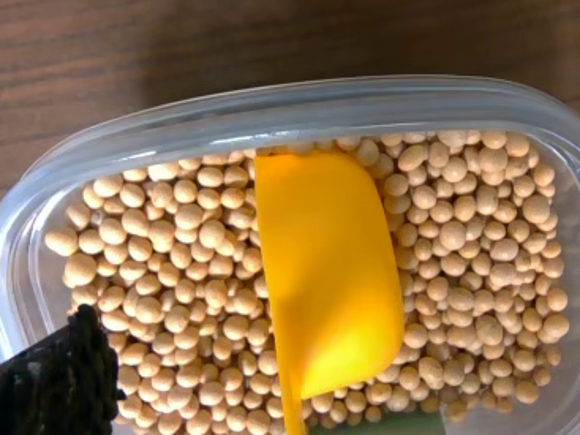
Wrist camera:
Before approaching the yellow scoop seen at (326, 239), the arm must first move 0.6 cm to the left and 0.1 cm up.
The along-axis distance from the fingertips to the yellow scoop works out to 3.5 cm.
